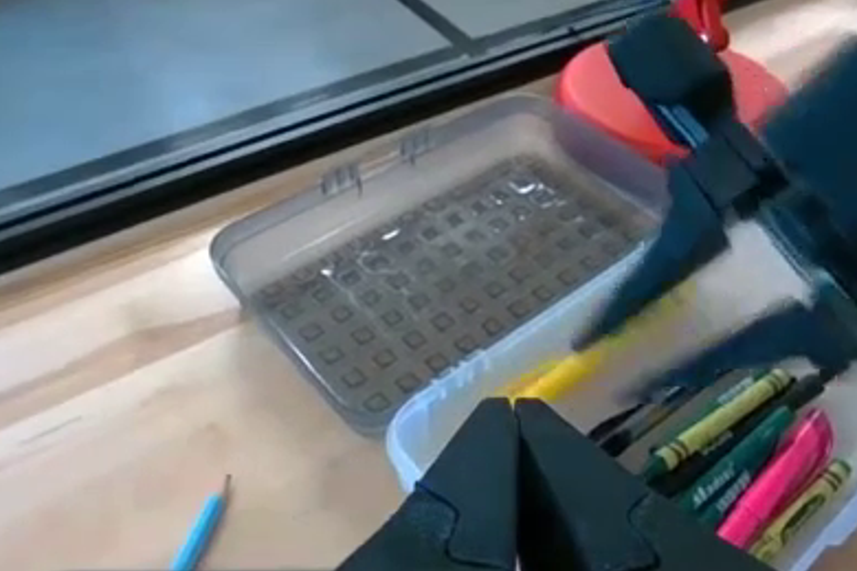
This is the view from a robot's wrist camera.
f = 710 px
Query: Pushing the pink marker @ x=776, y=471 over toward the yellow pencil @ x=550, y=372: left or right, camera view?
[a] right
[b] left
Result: [b]
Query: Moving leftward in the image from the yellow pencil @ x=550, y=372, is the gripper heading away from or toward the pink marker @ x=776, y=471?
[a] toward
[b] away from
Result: [b]
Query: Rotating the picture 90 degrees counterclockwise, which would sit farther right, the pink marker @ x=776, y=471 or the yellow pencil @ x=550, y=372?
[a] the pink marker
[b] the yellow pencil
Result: [a]
